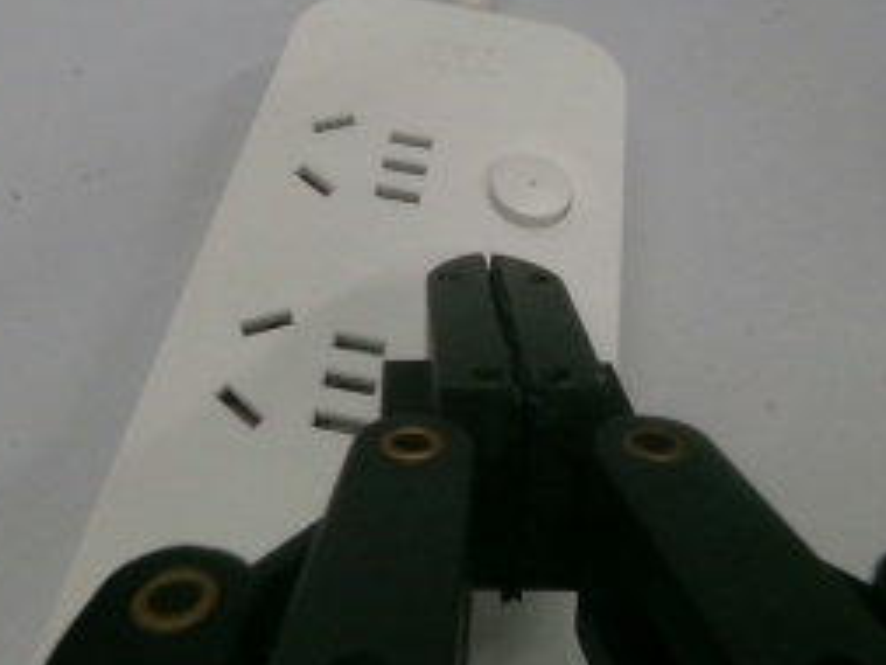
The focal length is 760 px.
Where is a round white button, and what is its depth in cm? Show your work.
Location: (530, 187)
Edge pixels: (488, 190), (572, 190)
Apparent size = 572 - 488 = 84 px
Actual size ~ 1.4 cm
Distance = focal length * actual size / apparent size = 760 * 1.4 / 84 = 12.7 cm
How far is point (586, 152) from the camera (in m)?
0.135
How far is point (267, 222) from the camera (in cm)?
11.9
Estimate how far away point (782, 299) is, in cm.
16.0
